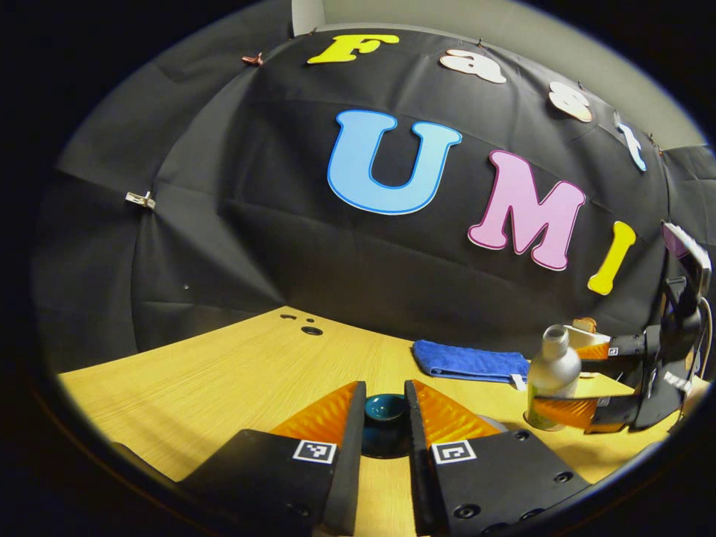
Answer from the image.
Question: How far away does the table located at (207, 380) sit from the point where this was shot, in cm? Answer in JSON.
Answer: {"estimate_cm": 23.2}

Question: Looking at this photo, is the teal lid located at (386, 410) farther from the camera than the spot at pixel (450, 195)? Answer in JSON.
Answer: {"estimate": false}

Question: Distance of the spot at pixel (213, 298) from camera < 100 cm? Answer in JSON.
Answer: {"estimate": true}

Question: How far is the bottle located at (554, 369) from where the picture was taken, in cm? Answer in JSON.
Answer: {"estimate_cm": 15.5}

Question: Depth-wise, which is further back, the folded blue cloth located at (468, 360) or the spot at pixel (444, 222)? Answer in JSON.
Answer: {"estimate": "spot at pixel (444, 222)"}

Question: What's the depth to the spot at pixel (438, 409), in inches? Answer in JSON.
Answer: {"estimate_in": 3.7}

